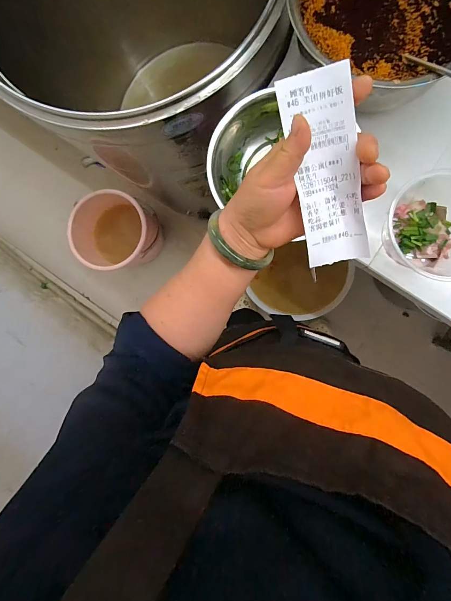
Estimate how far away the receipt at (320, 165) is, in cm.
24.3
